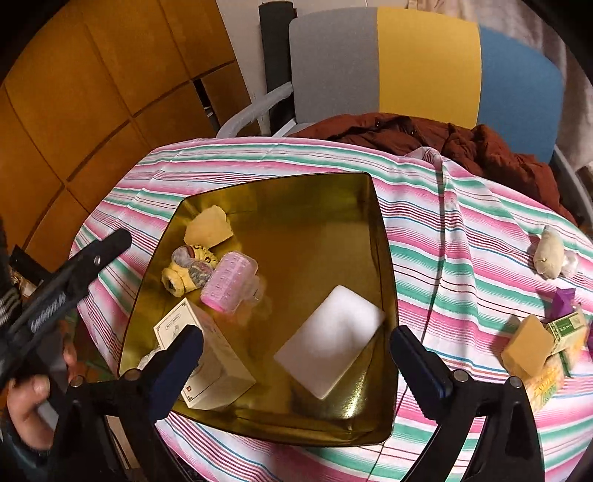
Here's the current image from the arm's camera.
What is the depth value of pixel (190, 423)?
18 cm
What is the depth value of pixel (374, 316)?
19 cm
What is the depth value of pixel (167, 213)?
39 cm
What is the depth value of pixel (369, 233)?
27 cm
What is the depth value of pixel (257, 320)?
24 cm
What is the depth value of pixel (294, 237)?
29 cm
